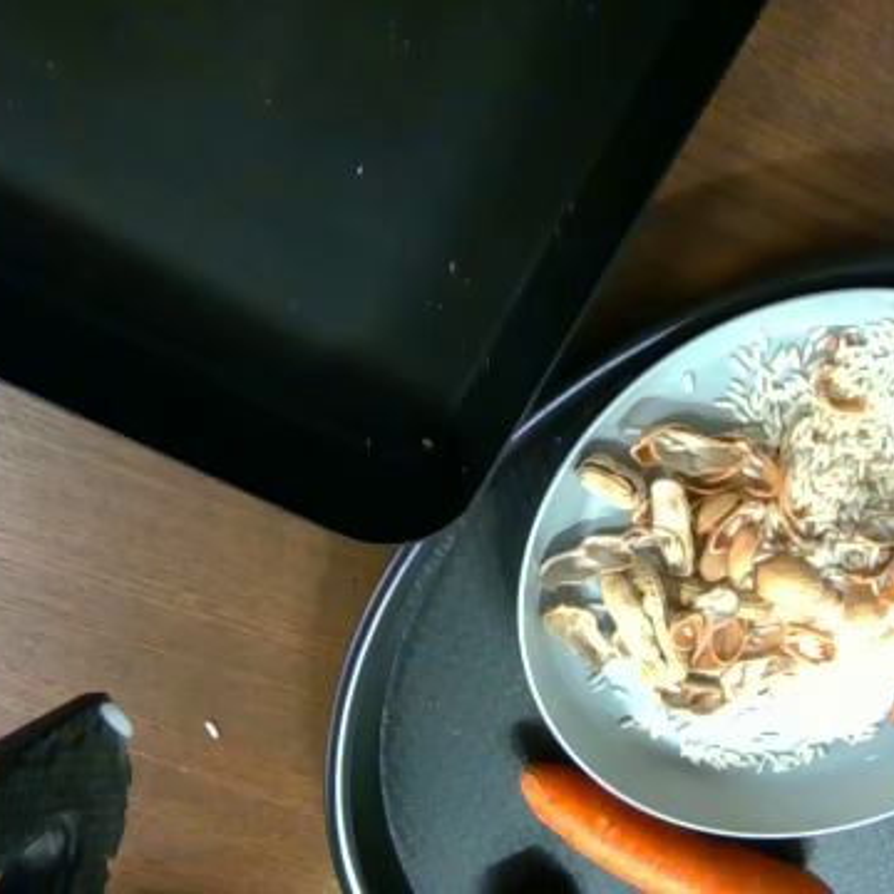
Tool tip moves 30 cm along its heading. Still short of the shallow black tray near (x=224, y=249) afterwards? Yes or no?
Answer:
No.
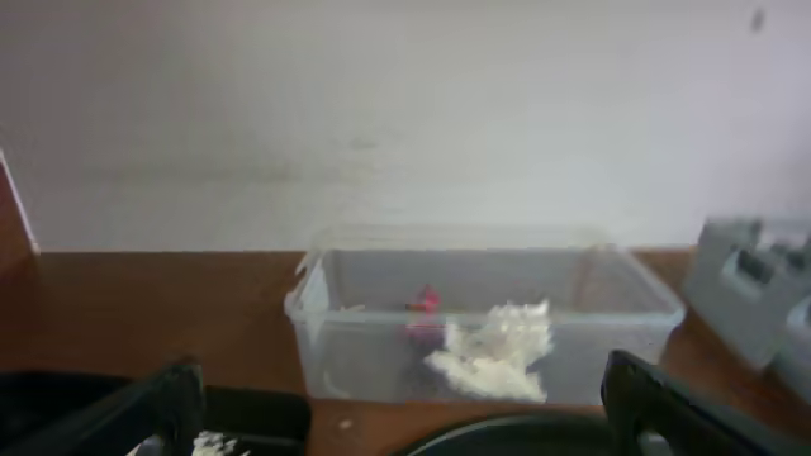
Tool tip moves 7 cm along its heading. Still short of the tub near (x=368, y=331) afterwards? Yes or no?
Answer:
Yes.
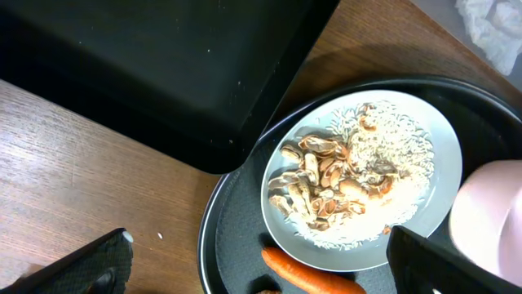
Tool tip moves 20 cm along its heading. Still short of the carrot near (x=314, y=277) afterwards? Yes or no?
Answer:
No.
